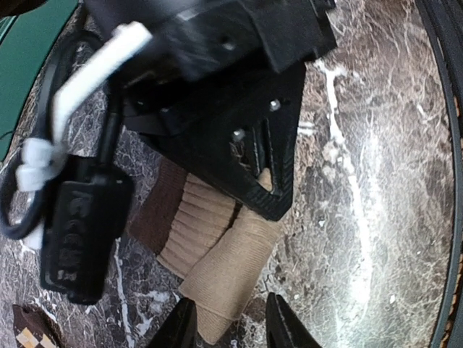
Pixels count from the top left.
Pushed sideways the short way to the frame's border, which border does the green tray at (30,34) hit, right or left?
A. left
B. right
A.
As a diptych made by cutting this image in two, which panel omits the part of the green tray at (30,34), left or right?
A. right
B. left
A.
